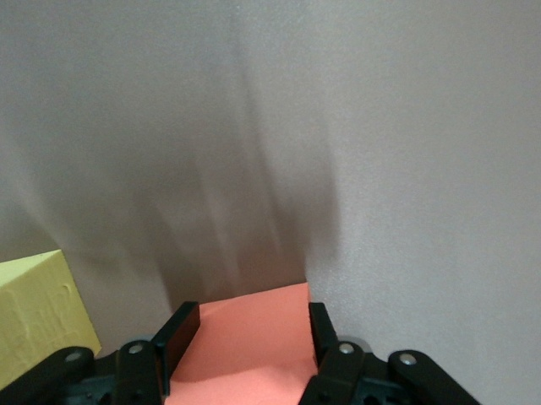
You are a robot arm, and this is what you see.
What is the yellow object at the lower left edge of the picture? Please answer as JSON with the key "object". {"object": "block"}
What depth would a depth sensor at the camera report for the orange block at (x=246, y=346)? Estimated at 13.5 centimetres.
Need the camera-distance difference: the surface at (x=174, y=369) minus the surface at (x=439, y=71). Looks like -2.0 centimetres.
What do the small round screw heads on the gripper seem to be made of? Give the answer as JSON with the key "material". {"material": "metal"}
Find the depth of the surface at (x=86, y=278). Estimated at 16.7 centimetres.
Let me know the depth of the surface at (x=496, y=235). I'd say 16.6 centimetres.
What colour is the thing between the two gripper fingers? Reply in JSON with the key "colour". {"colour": "salmon pink"}
